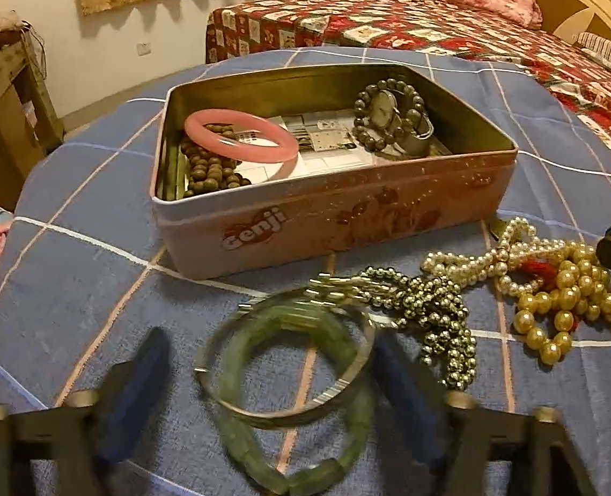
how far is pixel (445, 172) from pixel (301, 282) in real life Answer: approximately 8.9 centimetres
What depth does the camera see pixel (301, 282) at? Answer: approximately 15.5 centimetres
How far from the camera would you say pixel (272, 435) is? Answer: approximately 10.4 centimetres
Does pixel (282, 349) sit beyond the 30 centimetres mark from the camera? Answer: no
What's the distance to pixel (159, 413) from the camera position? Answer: approximately 10.3 centimetres
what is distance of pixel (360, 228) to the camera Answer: approximately 15.9 centimetres
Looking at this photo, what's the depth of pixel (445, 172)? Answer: approximately 14.9 centimetres
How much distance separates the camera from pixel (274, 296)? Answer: approximately 14.2 centimetres
